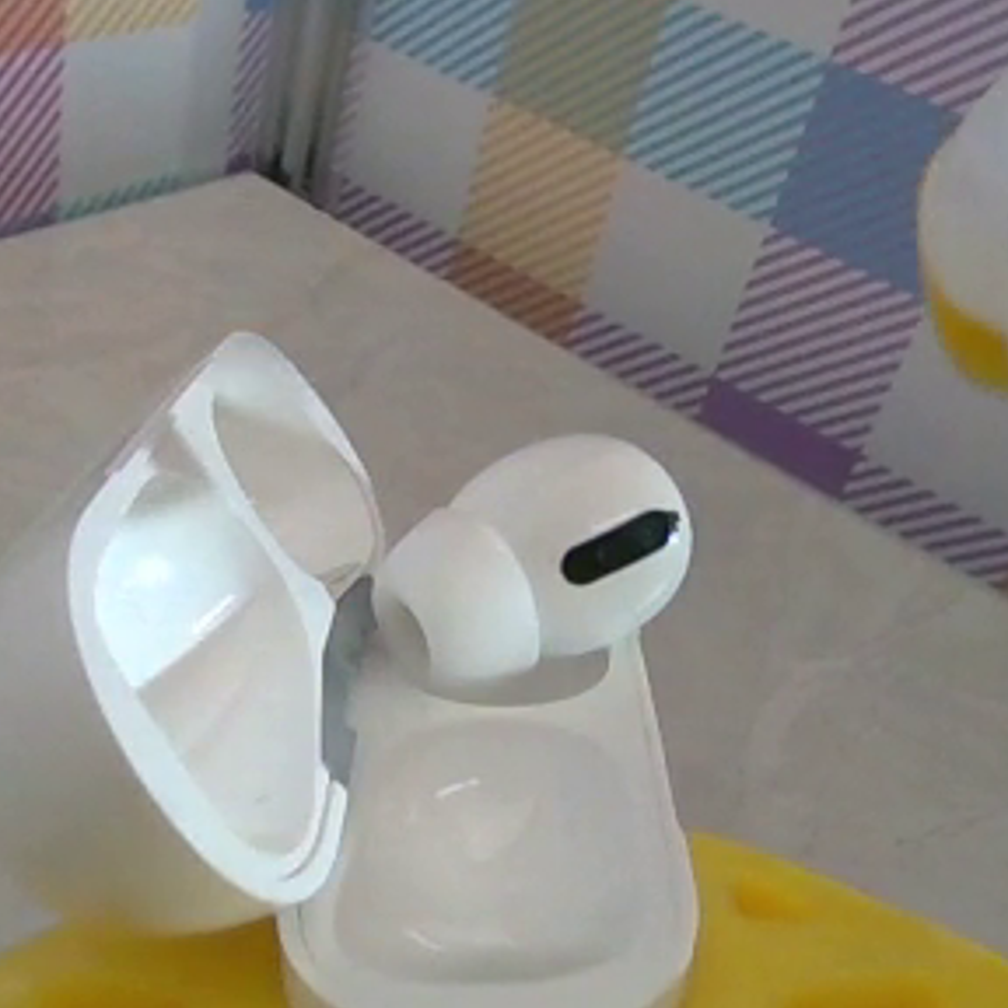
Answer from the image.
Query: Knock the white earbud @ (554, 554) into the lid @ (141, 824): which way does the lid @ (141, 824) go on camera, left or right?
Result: left
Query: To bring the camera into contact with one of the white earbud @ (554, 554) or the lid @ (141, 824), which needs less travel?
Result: the lid
